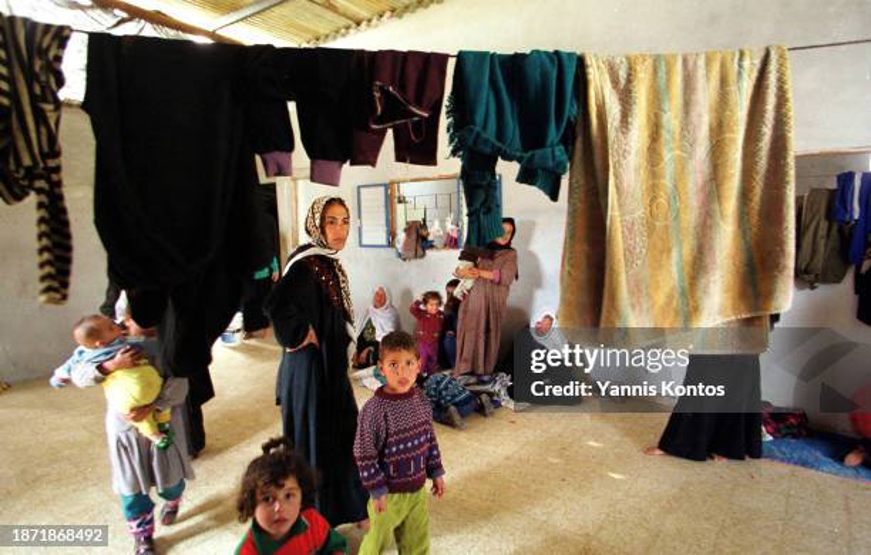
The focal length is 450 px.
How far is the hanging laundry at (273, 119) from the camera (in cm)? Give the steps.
Endpoints: (260, 46), (276, 177)
Actual span ≈ 28.9 cm
Span in the image = √((276 - 260)² + (177 - 46)²) = 132 px
Distance = focal length · actual span / span in the image = 450 · 28.9 / 132 = 98.5 cm
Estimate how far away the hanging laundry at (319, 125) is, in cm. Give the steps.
Endpoints: (316, 48), (316, 183)
Actual span ≈ 30.8 cm
Span in the image = 183 - 48 = 135 px
Distance = focal length · actual span / span in the image = 450 · 30.8 / 135 = 102.7 cm
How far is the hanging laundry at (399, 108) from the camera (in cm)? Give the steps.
Endpoints: (401, 51), (401, 162)
Actual span ≈ 25.9 cm
Span in the image = 162 - 51 = 111 px
Distance = focal length · actual span / span in the image = 450 · 25.9 / 111 = 105.0 cm
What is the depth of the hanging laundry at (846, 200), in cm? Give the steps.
Endpoints: (845, 171), (844, 223)
Actual span ≈ 30.5 cm
Span in the image = √((845 - 844)² + (223 - 171)²) = 52 px
Distance = focal length · actual span / span in the image = 450 · 30.5 / 52 = 263.9 cm
